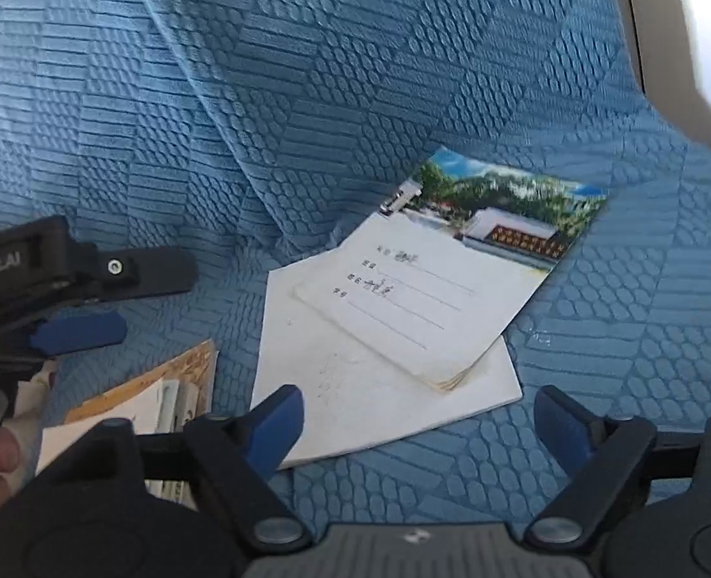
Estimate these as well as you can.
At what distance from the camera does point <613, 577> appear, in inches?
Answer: 1.7
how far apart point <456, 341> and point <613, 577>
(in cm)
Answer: 24.0
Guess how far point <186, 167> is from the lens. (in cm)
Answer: 39.2
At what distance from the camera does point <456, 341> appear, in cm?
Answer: 28.2
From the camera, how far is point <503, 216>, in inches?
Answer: 12.8
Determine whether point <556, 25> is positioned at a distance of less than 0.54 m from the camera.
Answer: yes
